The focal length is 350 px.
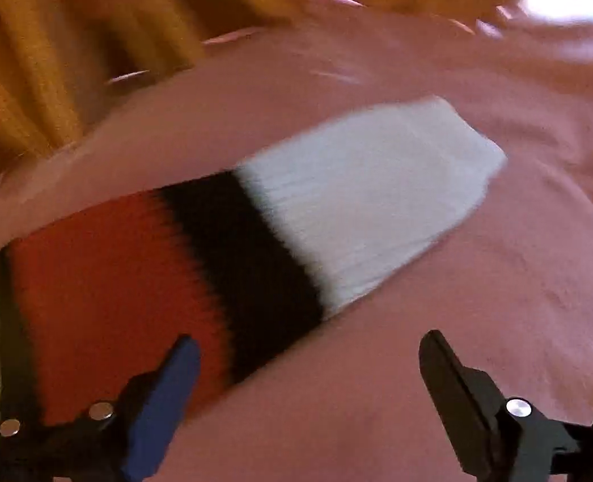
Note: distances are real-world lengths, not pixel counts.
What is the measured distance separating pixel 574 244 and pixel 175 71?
358 millimetres

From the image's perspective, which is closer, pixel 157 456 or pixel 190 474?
pixel 157 456

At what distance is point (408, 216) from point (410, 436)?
0.12 metres

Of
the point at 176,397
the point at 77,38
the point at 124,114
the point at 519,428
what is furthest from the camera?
the point at 124,114

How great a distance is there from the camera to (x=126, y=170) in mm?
254

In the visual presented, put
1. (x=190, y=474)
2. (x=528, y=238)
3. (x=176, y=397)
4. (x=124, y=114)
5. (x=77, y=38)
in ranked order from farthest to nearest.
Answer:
(x=124, y=114) > (x=77, y=38) > (x=528, y=238) > (x=190, y=474) > (x=176, y=397)

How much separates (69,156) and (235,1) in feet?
0.72

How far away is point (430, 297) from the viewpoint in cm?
16.6

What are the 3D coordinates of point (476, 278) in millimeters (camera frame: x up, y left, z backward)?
(-19, -94, -166)

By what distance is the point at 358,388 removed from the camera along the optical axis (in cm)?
15.0

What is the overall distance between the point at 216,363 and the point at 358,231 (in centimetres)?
10.1

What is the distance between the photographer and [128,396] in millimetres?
77

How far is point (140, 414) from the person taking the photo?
0.07 meters

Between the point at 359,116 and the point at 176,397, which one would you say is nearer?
the point at 176,397

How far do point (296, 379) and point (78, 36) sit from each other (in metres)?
0.29

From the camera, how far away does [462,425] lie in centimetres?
7.3

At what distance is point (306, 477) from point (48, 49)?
12.99 inches

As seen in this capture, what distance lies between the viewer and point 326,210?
0.20m

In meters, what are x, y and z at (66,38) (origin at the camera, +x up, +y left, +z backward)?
(0.158, 0.182, -0.195)

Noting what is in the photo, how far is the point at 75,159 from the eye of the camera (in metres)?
0.28

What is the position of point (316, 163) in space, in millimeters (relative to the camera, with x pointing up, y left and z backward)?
(49, -12, -219)

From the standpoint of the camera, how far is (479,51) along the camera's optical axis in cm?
28.9

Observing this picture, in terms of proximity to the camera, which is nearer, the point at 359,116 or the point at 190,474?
the point at 190,474
